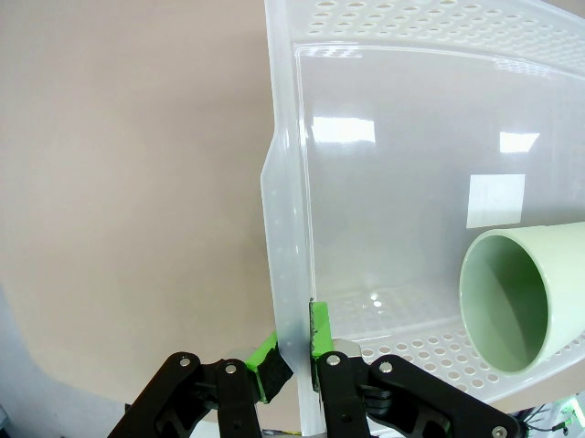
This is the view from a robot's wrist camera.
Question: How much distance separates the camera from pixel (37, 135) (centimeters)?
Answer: It's roughly 23.7 centimeters from the lens.

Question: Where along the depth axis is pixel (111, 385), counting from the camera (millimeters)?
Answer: About 325 millimeters from the camera.

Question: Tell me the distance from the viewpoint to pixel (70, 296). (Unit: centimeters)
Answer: Roughly 28.8 centimeters from the viewpoint.

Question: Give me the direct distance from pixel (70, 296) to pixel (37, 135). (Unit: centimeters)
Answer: Around 16.7 centimeters.

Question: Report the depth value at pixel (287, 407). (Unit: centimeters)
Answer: It's 30.0 centimeters away.

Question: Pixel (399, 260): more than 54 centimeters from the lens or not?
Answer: No.

